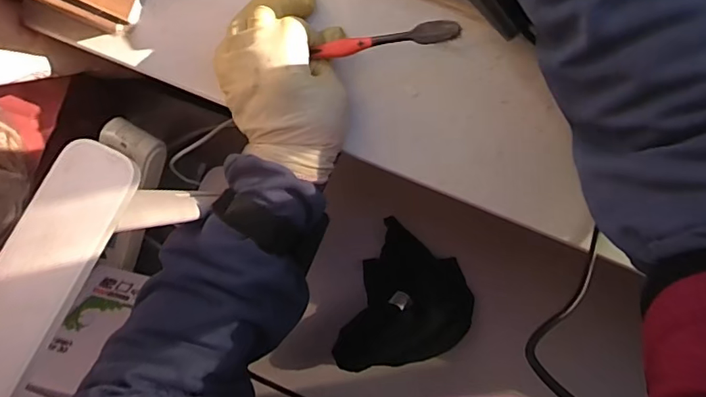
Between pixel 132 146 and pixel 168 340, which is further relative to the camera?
pixel 132 146

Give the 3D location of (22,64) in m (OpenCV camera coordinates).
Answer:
(-0.266, -0.107, 0.396)

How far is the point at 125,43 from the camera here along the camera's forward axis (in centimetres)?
39.2

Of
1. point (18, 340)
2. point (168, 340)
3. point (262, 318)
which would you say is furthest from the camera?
point (262, 318)

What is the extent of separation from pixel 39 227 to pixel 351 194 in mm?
327

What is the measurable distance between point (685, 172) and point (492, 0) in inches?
6.20

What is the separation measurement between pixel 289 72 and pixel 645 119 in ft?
0.70

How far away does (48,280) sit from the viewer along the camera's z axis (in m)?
0.23

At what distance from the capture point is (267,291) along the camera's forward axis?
0.35 metres

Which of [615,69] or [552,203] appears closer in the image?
[615,69]

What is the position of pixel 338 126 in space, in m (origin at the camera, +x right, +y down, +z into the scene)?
(-0.011, -0.053, 0.365)

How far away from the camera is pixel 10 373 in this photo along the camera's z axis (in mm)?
222

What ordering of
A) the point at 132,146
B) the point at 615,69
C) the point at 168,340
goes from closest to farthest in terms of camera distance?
the point at 615,69
the point at 168,340
the point at 132,146

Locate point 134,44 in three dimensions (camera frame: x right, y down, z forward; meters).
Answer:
(-0.174, -0.123, 0.393)

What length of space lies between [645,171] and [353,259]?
0.32 m

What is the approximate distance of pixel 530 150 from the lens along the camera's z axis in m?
0.38

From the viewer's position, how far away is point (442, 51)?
0.37 meters

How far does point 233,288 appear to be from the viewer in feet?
1.09

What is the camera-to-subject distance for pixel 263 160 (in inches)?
13.85

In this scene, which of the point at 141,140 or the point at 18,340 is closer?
the point at 18,340

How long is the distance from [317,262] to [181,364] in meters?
0.24

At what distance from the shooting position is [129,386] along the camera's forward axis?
29.8 cm

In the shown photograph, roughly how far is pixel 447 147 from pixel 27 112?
393 millimetres
